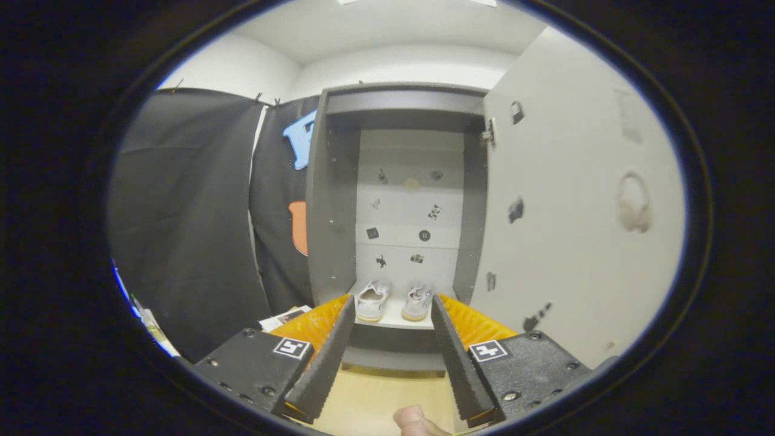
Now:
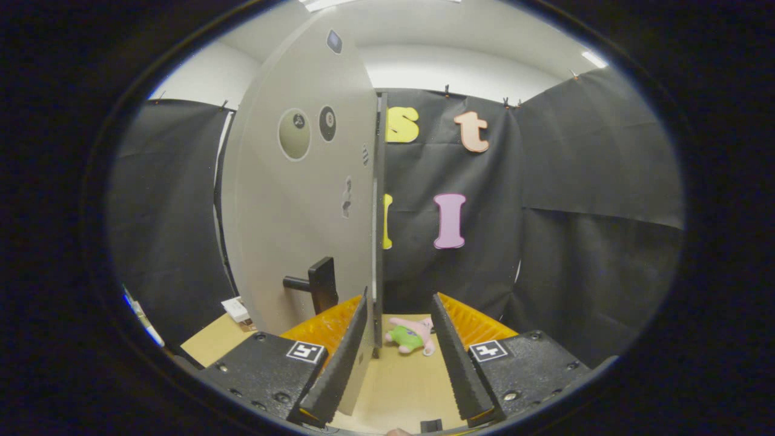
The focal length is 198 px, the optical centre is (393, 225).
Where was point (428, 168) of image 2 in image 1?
hidden
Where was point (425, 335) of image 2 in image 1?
hidden
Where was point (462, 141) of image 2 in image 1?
hidden
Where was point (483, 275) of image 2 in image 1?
hidden
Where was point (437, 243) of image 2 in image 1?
hidden
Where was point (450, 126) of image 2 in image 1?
hidden
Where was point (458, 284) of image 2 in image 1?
hidden
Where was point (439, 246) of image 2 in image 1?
hidden
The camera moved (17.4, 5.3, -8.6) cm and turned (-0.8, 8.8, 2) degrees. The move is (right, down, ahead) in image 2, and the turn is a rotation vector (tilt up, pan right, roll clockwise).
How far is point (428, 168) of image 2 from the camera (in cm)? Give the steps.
In image 1: hidden, so can't triangulate
Depth: about 93.9 cm
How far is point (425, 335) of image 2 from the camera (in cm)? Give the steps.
In image 1: hidden, so can't triangulate
Depth: about 65.9 cm
